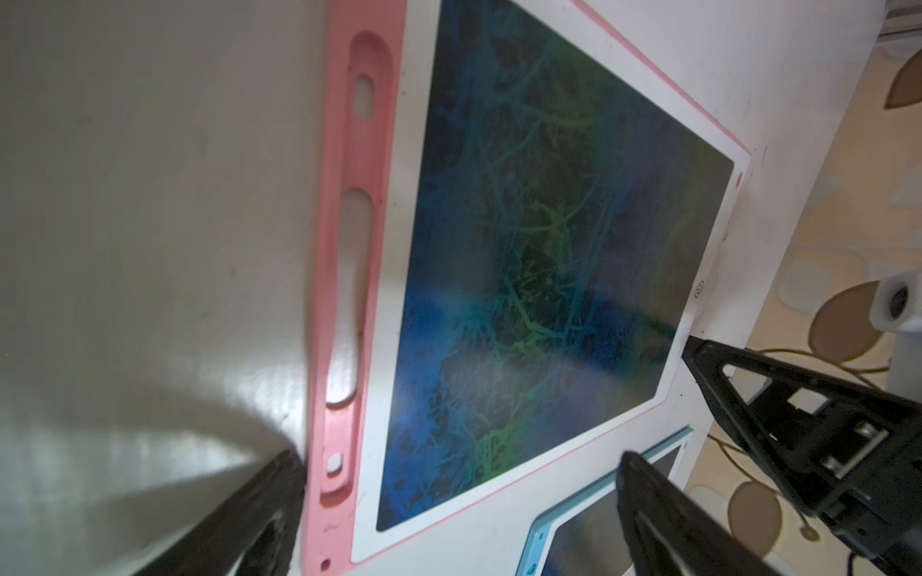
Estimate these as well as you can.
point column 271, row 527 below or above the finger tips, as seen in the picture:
below
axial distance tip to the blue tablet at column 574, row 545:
76 millimetres
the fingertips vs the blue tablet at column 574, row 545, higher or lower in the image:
higher
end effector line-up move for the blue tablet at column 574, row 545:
right: 90 millimetres, down: 195 millimetres
